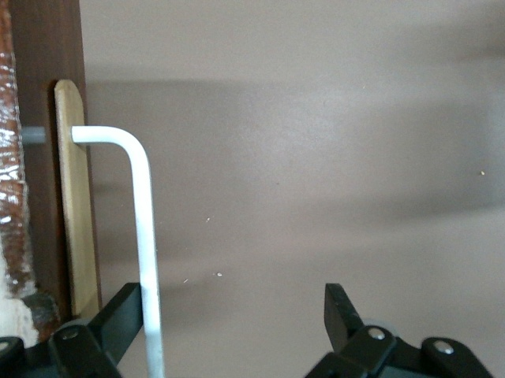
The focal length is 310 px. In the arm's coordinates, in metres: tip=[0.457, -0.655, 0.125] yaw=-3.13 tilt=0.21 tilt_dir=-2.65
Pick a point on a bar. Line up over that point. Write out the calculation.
Bar: at (146, 236)
Going straight down, the gripper lands at: (218, 258)
Offset right in the image ≈ -0.040 m
Offset up in the image ≈ 0.044 m
Image right, in the arm's axes = (cos(yaw), sin(yaw)) = (cos(-3.13), sin(-3.13)) = (-1.000, -0.012)
Image up, in the arm's axes = (-sin(yaw), cos(yaw)) = (0.012, -1.000)
Move = offset right · image right + offset up · image up = -0.040 · (-1.000, -0.012) + 0.044 · (0.012, -1.000) = (0.041, -0.044) m
New position = tip + move = (0.457, -0.655) + (0.041, -0.044) = (0.498, -0.699) m
Distance to move = √(0.041² + (-0.044)²) = 0.060 m
Lined up already (within 0.02 m)? 0.060 ≥ 0.02, so no
